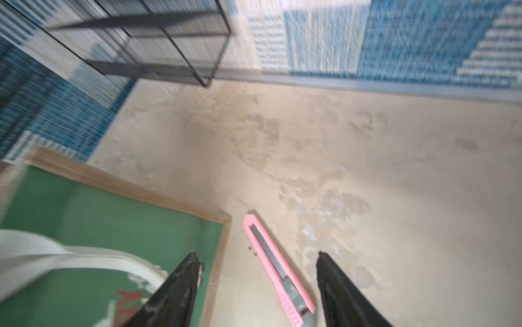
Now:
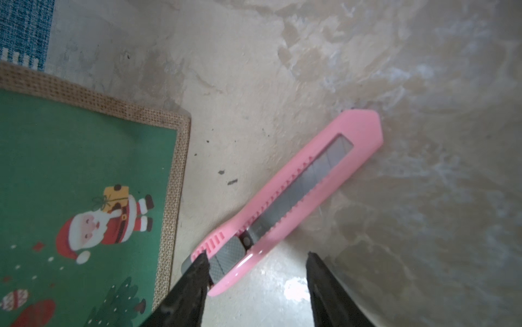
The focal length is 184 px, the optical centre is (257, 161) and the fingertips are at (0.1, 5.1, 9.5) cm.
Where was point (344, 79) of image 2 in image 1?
[304, 211]
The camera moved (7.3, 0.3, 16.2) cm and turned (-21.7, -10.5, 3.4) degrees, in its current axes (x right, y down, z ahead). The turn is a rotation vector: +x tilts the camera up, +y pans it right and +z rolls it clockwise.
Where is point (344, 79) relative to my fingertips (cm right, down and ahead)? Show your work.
Same point in image 1: (304, 211)
Lens distortion: small, but non-square pixels can throw off triangulation
Estimated depth ~ 10.0 cm
Right of the camera ~ 4.8 cm
Down from the camera ~ -4.2 cm
Offset = (right, down, depth) - fingertips = (4.8, -4.2, 10.0) - (0.1, 5.1, 9.5) = (4.7, -9.3, 0.5) cm
Would closing now pinch that exact spot? no
